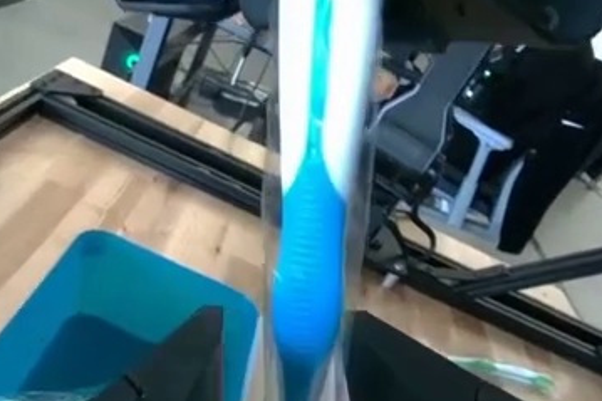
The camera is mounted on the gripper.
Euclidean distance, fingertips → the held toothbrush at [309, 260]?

roughly 30mm

